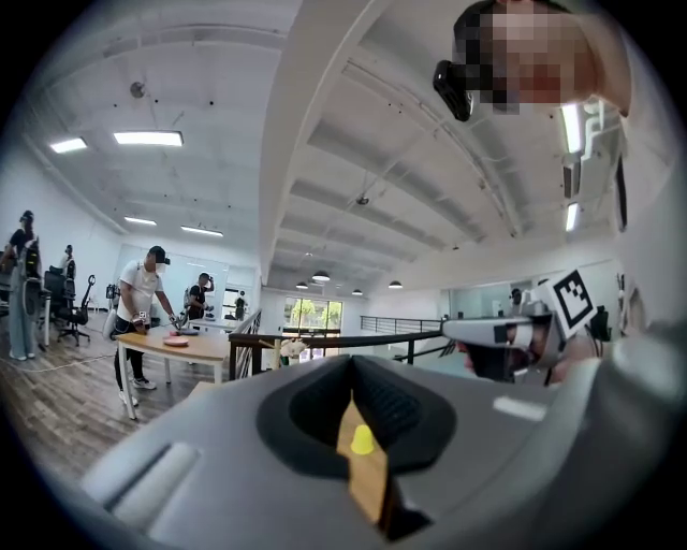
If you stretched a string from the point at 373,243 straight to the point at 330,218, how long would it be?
2.00 m
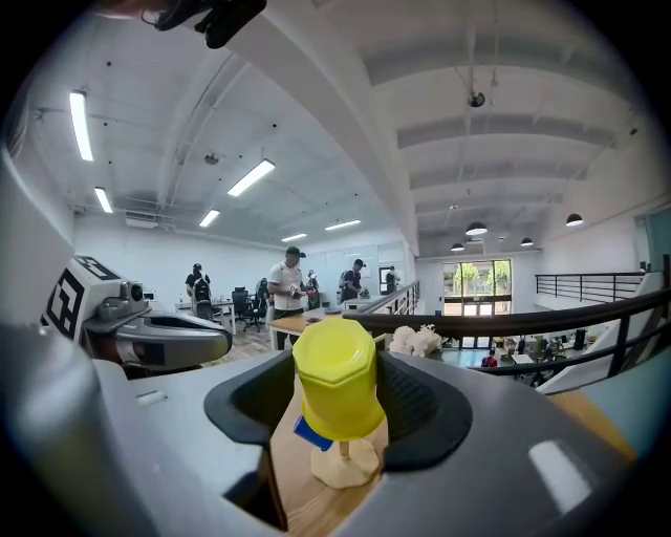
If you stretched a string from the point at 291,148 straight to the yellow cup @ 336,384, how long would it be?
3.57 m
